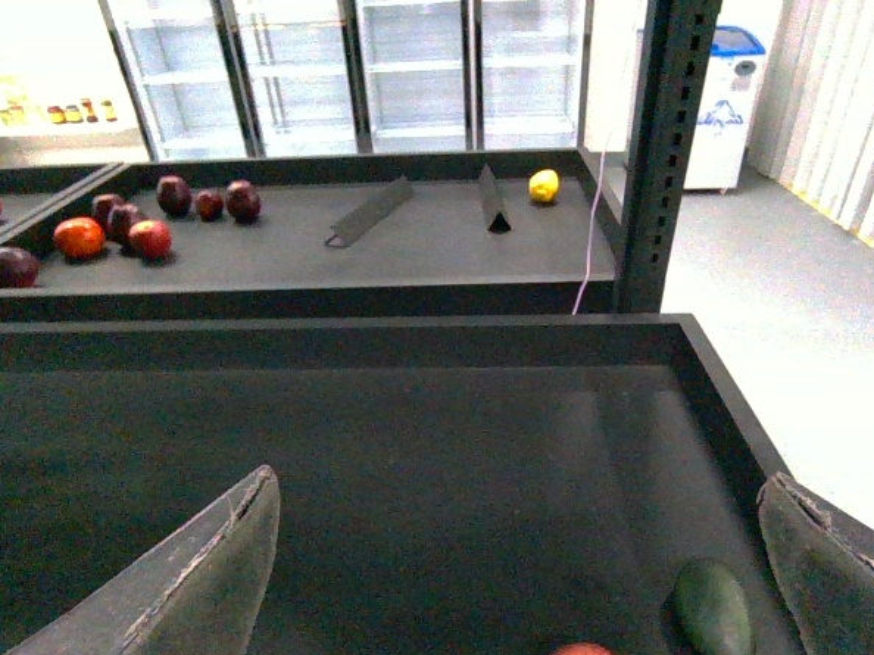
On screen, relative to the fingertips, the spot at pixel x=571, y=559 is lower.
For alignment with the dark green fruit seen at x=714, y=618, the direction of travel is right.
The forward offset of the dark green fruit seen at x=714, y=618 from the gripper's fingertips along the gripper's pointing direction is 22cm.
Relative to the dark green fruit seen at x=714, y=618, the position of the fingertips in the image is higher.
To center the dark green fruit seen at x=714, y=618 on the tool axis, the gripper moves 18cm to the right and 34cm down.
